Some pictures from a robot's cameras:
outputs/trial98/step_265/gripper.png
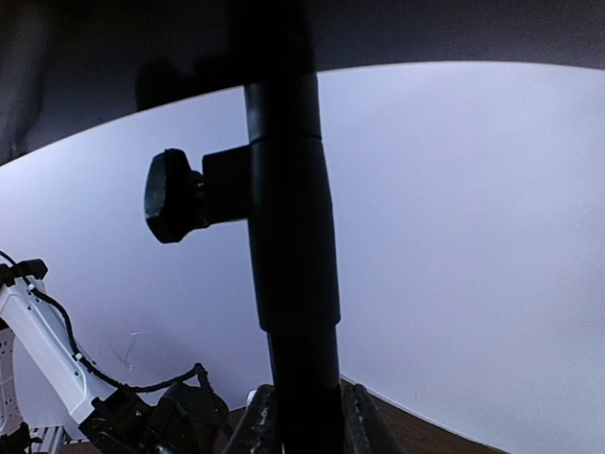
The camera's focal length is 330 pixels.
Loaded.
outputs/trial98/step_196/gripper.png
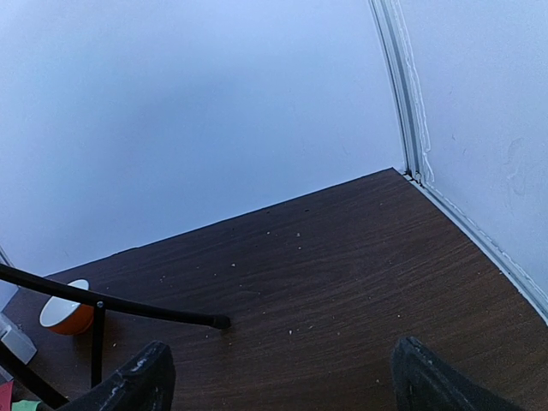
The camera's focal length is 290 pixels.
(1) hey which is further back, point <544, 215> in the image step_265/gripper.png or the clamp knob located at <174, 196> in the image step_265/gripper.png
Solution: Point <544, 215> in the image step_265/gripper.png
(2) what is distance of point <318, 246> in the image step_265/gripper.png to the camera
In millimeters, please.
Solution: 76 millimetres
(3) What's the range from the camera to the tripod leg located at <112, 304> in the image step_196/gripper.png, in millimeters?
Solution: 223 millimetres
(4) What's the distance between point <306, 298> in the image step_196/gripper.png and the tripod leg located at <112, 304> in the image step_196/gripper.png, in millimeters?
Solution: 216 millimetres
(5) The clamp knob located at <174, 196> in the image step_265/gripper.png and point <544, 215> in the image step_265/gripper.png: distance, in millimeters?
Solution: 443 millimetres
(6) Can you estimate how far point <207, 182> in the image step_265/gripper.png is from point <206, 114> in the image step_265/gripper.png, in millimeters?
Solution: 720 millimetres
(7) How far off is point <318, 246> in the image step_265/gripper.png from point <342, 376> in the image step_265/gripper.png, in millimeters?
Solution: 807 millimetres
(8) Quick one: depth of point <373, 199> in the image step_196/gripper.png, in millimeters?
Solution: 476 millimetres
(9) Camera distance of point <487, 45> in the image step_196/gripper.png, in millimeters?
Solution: 236 millimetres
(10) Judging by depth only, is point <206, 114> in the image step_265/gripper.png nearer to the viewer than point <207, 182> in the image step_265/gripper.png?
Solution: No
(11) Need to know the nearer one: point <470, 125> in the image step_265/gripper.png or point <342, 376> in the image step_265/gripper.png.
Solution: Point <470, 125> in the image step_265/gripper.png
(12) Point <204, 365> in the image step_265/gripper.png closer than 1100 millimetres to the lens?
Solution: Yes
